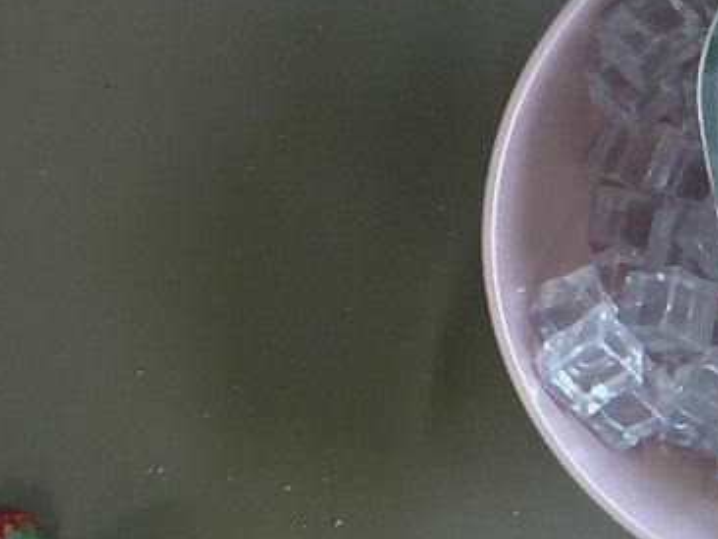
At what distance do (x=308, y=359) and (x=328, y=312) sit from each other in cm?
2.0

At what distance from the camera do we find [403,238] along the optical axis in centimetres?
35.0

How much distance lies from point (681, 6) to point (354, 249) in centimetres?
14.6

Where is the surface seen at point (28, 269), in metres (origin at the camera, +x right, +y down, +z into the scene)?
(-0.135, 0.000, 0.367)

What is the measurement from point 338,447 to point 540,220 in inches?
4.87

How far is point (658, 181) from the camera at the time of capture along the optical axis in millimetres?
303

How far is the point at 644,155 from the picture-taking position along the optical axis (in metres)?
0.307

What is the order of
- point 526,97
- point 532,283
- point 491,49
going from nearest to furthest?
point 526,97
point 532,283
point 491,49

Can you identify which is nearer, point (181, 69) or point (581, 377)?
point (581, 377)

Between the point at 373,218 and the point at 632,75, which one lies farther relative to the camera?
the point at 373,218

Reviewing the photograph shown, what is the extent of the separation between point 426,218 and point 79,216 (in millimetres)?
140

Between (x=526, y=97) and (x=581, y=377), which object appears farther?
(x=581, y=377)

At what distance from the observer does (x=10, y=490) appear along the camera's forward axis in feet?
1.216

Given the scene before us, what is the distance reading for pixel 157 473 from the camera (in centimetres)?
36.4

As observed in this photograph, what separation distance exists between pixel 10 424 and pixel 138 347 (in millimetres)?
63

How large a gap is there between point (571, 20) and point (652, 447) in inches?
5.57

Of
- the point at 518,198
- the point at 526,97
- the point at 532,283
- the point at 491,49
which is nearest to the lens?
the point at 526,97

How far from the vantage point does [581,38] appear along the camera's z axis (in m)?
0.264

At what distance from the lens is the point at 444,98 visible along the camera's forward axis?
0.346 m

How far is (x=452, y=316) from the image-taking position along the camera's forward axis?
34.9cm

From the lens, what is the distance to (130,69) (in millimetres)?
359

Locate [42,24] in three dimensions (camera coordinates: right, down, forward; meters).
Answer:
(-0.128, -0.099, 0.362)

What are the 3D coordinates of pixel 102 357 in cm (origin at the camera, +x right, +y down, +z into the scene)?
(-10.3, 3.6, 36.5)
